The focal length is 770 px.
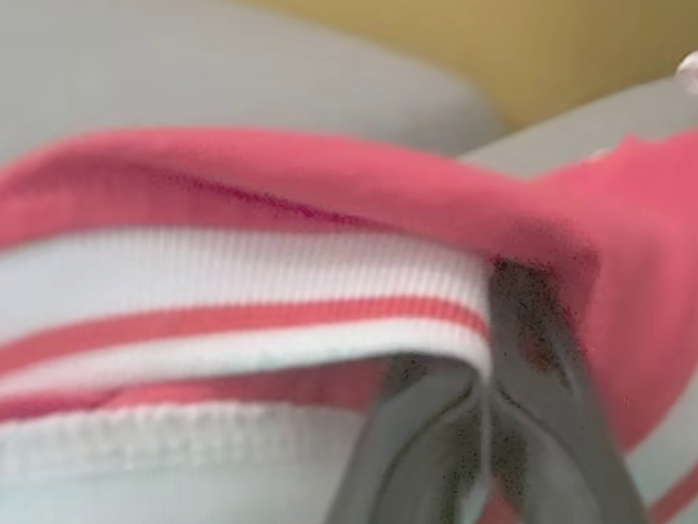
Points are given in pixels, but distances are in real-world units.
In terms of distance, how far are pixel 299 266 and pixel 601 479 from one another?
0.139 ft

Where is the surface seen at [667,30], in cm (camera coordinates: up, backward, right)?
(21.0, -65.0, 28.7)

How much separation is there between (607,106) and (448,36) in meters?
0.266

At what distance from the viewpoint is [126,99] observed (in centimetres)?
57.5

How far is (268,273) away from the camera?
0.303 ft

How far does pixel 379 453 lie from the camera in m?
0.072

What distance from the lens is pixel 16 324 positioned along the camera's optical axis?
3.84 inches

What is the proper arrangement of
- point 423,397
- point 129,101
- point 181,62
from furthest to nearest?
point 181,62, point 129,101, point 423,397

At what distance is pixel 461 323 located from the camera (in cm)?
8.4

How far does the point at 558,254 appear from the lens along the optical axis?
0.093m

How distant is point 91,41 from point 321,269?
2.242ft

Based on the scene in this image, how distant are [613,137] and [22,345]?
0.373 metres

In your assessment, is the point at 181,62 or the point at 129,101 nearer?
the point at 129,101

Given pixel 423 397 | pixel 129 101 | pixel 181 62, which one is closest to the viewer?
pixel 423 397

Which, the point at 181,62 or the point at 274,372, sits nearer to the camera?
the point at 274,372

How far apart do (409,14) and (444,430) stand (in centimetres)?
73.7

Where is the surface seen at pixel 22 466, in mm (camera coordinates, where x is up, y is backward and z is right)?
(-20, -81, -31)

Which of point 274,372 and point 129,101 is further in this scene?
point 129,101

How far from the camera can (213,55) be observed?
2.157 feet

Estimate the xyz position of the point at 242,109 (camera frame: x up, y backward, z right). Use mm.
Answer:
(108, -555, -73)

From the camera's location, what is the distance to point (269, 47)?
2.265ft

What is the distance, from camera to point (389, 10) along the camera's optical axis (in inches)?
30.85

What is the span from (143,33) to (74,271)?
679mm
